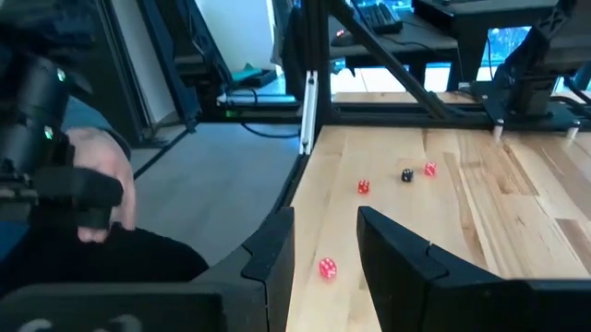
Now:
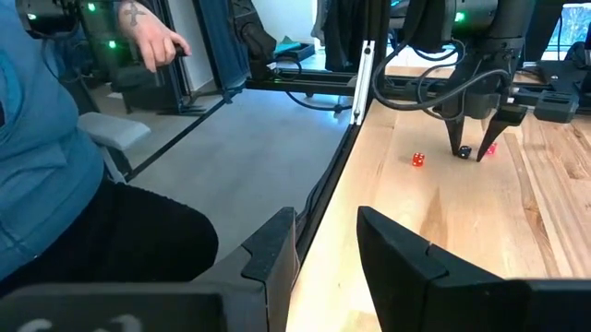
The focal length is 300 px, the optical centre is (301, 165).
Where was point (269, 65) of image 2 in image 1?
[219, 98]
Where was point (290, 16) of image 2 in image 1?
[249, 44]
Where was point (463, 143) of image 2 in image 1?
[405, 166]
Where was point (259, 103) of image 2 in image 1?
[224, 131]
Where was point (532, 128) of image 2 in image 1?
[468, 146]
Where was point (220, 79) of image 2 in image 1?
[182, 109]
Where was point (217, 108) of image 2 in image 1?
[180, 139]
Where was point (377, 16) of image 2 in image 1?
[316, 48]
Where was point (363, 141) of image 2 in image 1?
[312, 171]
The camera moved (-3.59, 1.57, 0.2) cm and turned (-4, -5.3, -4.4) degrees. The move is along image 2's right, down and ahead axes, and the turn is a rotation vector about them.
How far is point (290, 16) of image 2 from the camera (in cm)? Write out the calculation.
In image 1: (249, 44)
Lens distortion: small
Corrected for the turn = (249, 44) rotated by (4, 5.3, 4.4) degrees = (286, 18)
Disparity in x = 286 - 290 = -4 px, too small to triangulate
Depth ≈ 313.8 cm
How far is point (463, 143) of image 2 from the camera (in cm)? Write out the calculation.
In image 1: (405, 166)
Lens distortion: small
Corrected for the turn = (405, 166) rotated by (4, 5.3, 4.4) degrees = (438, 154)
Disparity in x = 438 - 463 = -25 px
Pixels from centre = 438 - 301 = 137 px
Depth = (focal length · move right - pixels from centre · move ahead) / disparity = (300 · (-3.59) - 137 · 0.2) / (-25) = (-1077 - 27.4) / (-25) = -1104.4 / (-25) = 44.2 cm
